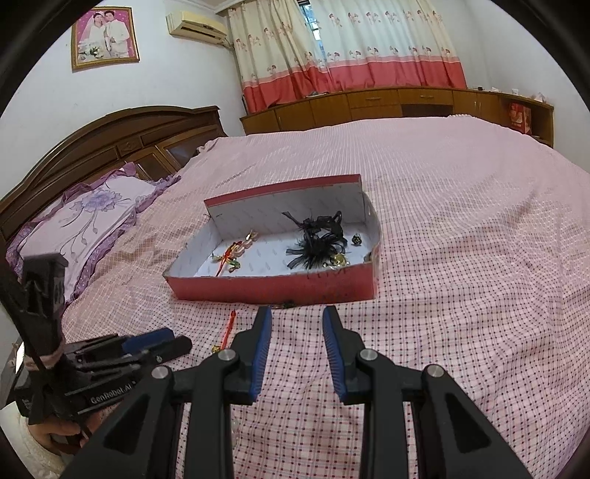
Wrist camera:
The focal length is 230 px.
> Along the viewing direction, how far away is the red box at x=276, y=287, in centimetres? Just the number.
22.8
> Along the viewing direction, how far away is pixel x=367, y=118, in centimetres? Just the number.
181.0
> Along the viewing direction, how far away is pixel x=344, y=300, in centimetres? Just the number.
22.5
> Along the viewing direction, how far away is pixel x=403, y=103, in centimetres? Just the number.
162.5
> Along the viewing direction, how far away is pixel x=319, y=395, in centimetres? Just the number.
14.9
